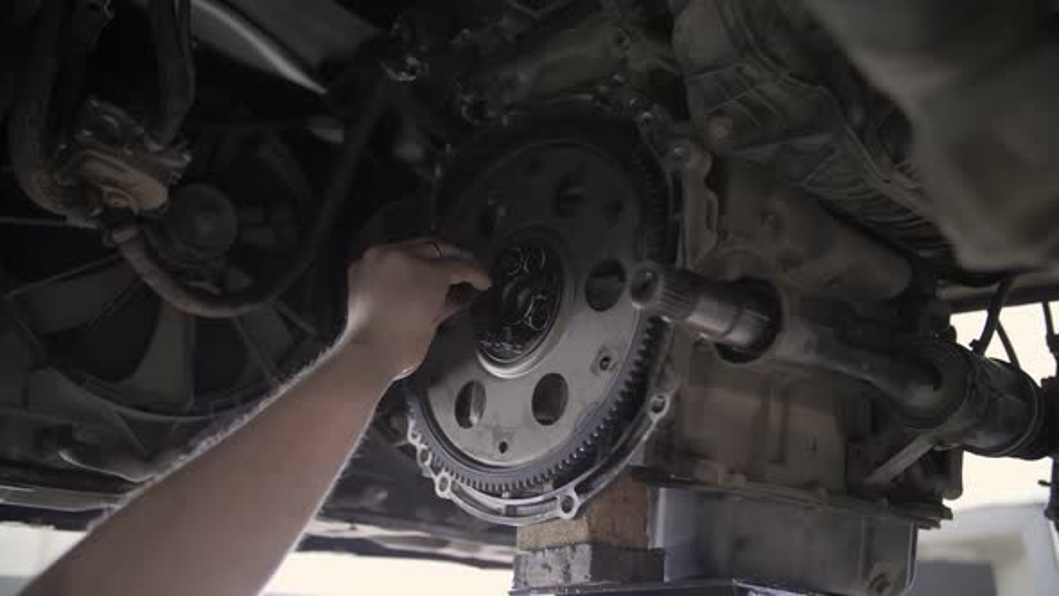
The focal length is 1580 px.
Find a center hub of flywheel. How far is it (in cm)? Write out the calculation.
Pixel: (519, 302)
Endpoints: (496, 363), (542, 241)
Size in the image = √((542 - 496)² + (363 - 241)²) = 130 px
Real size ≈ 10.4 cm
Distance = focal length · real size / size in the image = 1580 · 10.4 / 130 = 126.4 cm
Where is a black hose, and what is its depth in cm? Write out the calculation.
Pixel: (291, 270)
Endpoints: (169, 302), (385, 105)
Size in the image = √((385 - 169)² + (302 - 105)²) = 292 px
Real size ≈ 25.8 cm
Distance = focal length · real size / size in the image = 1580 · 25.8 / 292 = 139.6 cm
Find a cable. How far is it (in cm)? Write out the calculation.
Pixel: (993, 315)
Endpoints: (979, 354), (1009, 275)
Size in the image = √((1009 - 979)² + (354 - 275)²) = 85 px
Real size ≈ 7.1 cm
Distance = focal length · real size / size in the image = 1580 · 7.1 / 85 = 132.0 cm
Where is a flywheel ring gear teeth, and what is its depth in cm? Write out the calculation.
Pixel: (641, 336)
Endpoints: (519, 490), (602, 121)
Size in the image = √((602 - 519)² + (490 - 121)²) = 378 px
Real size ≈ 28.8 cm
Distance = focal length · real size / size in the image = 1580 · 28.8 / 378 = 120.4 cm
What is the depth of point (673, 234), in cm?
116.1
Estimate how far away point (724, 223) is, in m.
1.173
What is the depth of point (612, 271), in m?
1.206
